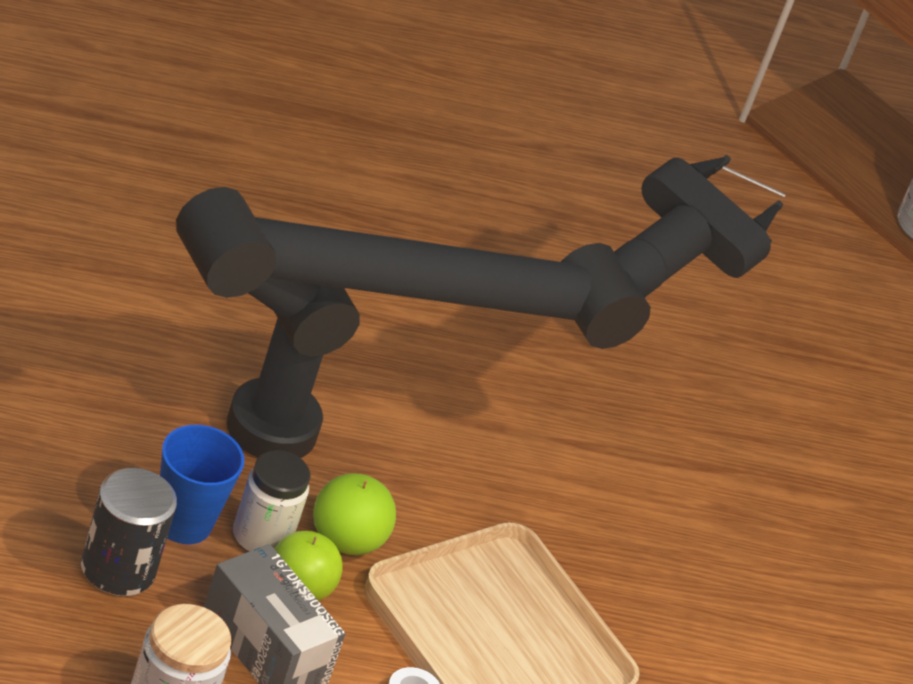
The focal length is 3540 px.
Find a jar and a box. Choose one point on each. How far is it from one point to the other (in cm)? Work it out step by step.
Jar: pixel (272, 500), depth ~ 344.3 cm
Box: pixel (274, 620), depth ~ 334.0 cm
Gap across the image ~ 10.9 cm
Depth gap = 344.3 - 334.0 = 10.3 cm
Total distance = sqrt(gap across the image**2 + depth gap**2) = sqrt(10.9**2 + 10.3**2) = 15.0 cm
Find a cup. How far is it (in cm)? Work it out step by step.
Position in the image: (199, 478)
Edges: (201, 425), (201, 541)
Apparent span = 541 - 425 = 116 px
Real span ~ 11.5 cm
Depth = focal length * real span / apparent span = 3540 * 11.5 / 116 = 350.9 cm
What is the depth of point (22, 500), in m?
3.472
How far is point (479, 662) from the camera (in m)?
3.466
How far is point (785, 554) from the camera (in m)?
3.691
